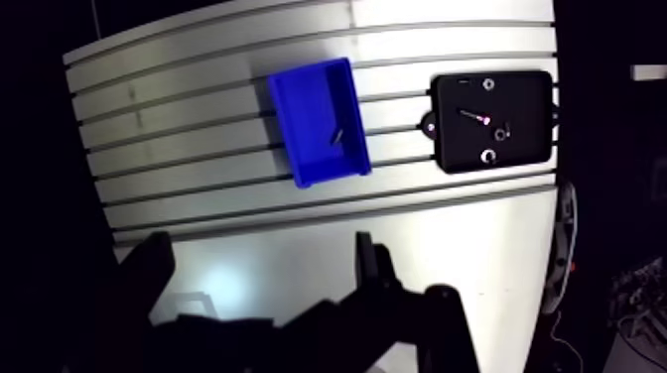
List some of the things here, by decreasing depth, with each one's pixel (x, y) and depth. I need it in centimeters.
- small metal screw: [488, 156], 56.1 cm
- blue plastic bin: [317, 107], 53.3 cm

